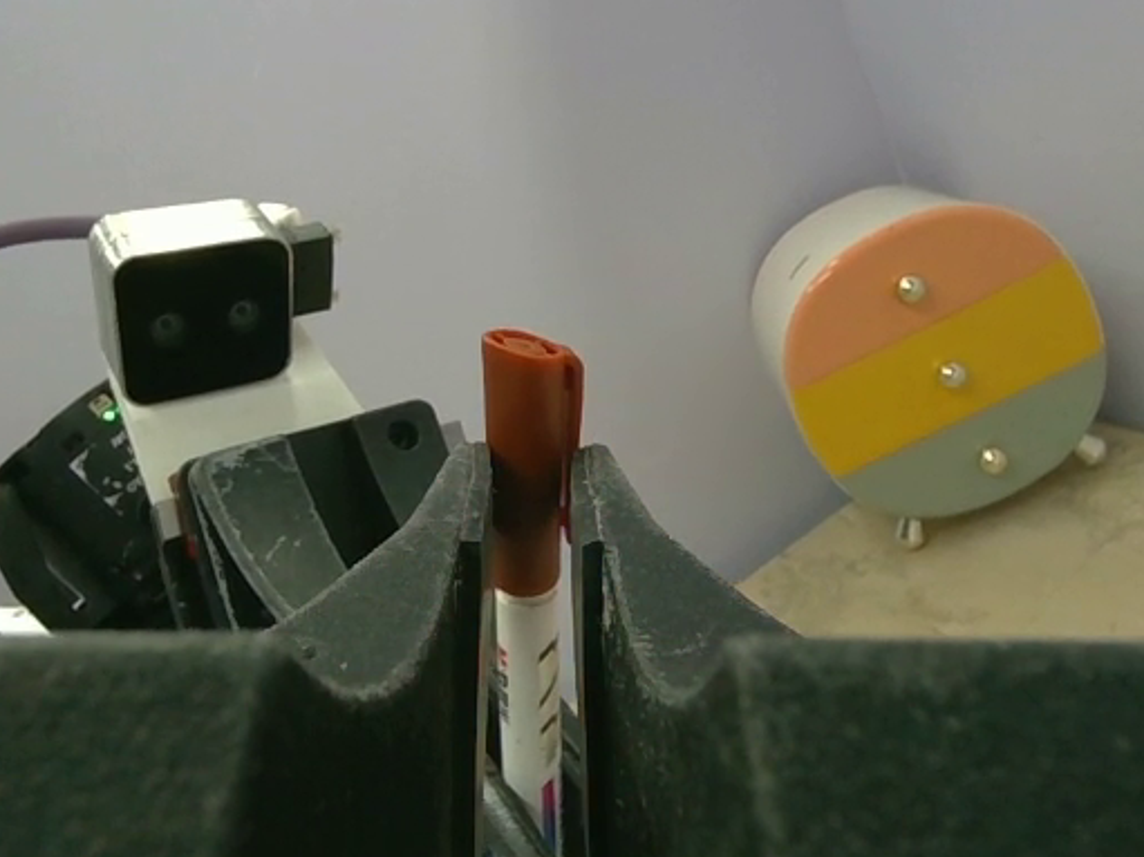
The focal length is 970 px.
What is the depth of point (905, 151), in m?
0.884
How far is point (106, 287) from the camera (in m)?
0.215
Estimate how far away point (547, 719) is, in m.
0.161
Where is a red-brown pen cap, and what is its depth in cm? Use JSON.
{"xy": [529, 365], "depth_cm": 13.5}
